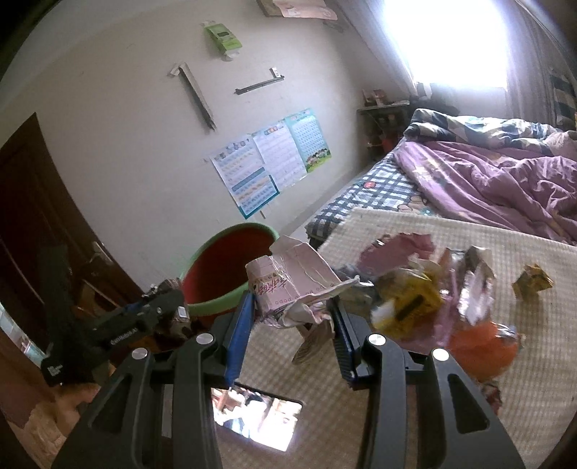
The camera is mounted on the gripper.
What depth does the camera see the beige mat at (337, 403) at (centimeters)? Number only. 19.5
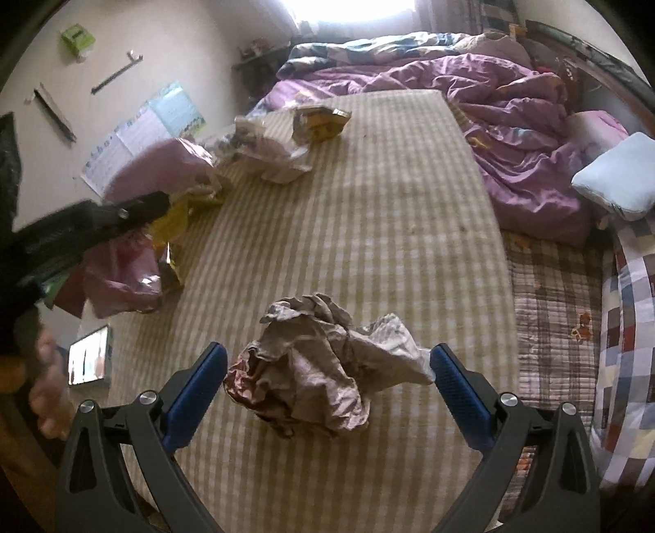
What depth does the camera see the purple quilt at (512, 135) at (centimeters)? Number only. 54.7
